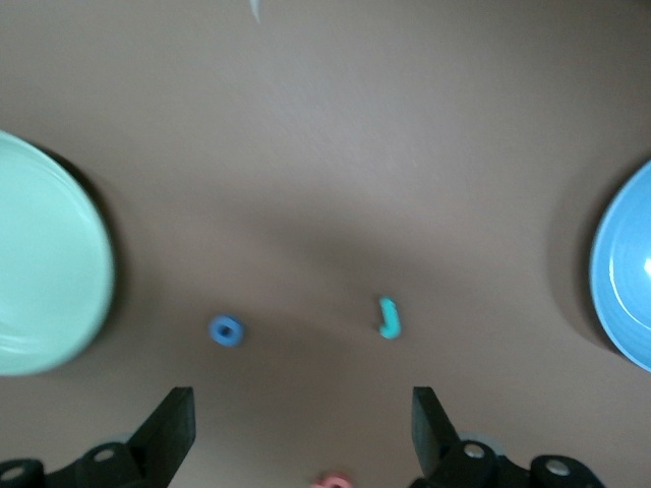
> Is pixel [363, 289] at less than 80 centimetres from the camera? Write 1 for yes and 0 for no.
1
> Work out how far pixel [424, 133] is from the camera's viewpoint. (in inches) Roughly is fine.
The camera is 12 inches from pixel [424, 133].
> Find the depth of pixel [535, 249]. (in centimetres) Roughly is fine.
The camera is 32 centimetres from pixel [535, 249].
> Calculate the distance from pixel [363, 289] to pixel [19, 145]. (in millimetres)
It comes to 290 millimetres.
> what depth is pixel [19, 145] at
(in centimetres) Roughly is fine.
Pixel [19, 145] sits about 30 centimetres away.
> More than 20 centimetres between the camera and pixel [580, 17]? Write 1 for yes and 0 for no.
1
